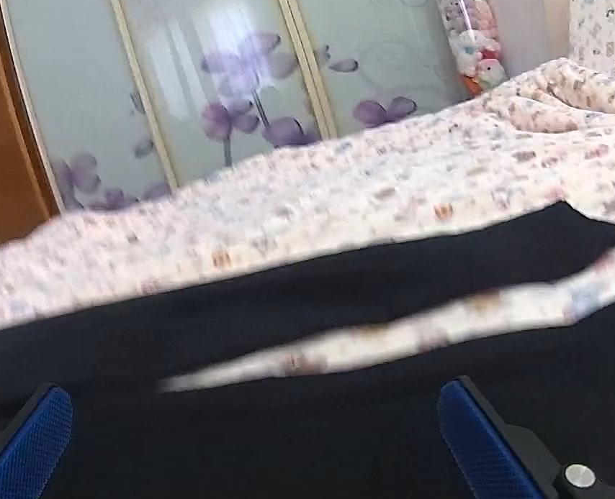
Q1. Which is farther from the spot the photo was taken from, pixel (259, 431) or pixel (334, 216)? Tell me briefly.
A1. Comparing how far pixel (259, 431) and pixel (334, 216) are from the camera, the farther is pixel (334, 216).

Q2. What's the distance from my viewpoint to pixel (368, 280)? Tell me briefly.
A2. In this image, the depth of pixel (368, 280) is roughly 40.8 centimeters.

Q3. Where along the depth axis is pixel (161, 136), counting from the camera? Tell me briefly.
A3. Looking through the camera, pixel (161, 136) is about 218.5 centimeters away.

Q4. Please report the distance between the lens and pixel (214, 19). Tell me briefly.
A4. From the viewpoint of this photo, pixel (214, 19) is 199.6 centimeters away.

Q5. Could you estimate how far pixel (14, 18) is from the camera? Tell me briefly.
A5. Looking through the camera, pixel (14, 18) is about 193.0 centimeters away.

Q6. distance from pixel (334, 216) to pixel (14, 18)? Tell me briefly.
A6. The vector from pixel (334, 216) to pixel (14, 18) has a length of 252.5 centimeters.

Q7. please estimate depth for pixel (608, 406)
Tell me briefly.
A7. Pixel (608, 406) sits 19.1 centimeters from the camera.

